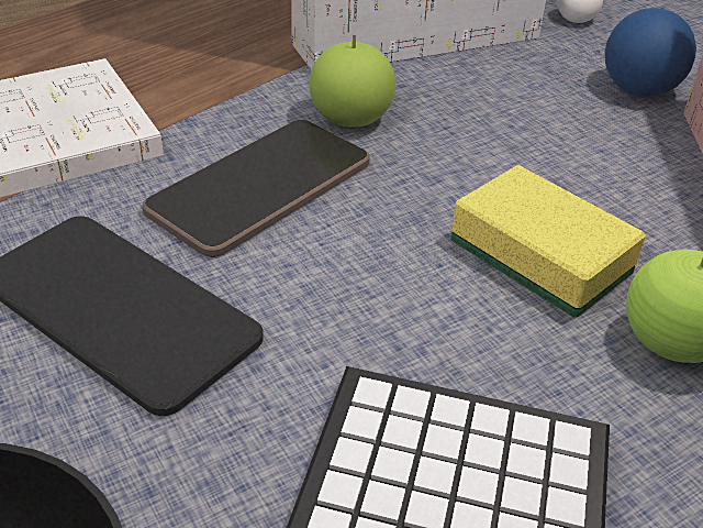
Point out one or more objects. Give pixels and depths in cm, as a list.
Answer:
- sponge (547, 239): 48.5 cm
- phone (254, 187): 55.2 cm
- ball (650, 52): 63.2 cm

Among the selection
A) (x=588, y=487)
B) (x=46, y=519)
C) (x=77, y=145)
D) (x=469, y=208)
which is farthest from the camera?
(x=77, y=145)

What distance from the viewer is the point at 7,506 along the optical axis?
0.346 meters

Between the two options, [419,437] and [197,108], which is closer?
[419,437]

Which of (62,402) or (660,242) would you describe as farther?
(660,242)

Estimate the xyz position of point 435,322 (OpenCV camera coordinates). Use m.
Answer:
(0.046, 0.032, 0.475)

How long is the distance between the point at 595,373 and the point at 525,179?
13.7 cm

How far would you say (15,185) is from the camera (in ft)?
1.799

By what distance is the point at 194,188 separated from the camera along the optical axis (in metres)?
0.549

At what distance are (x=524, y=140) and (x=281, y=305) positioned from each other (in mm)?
245

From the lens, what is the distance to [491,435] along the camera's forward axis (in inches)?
15.62

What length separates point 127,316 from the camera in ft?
1.504

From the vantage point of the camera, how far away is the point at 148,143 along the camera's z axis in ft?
1.902

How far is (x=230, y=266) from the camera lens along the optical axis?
50.5cm

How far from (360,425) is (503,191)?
0.627ft

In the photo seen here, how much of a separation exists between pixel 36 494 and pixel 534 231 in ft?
0.968

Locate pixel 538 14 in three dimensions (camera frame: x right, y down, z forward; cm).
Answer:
(16.0, -21.3, 73.4)

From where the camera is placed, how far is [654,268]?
44.2 centimetres
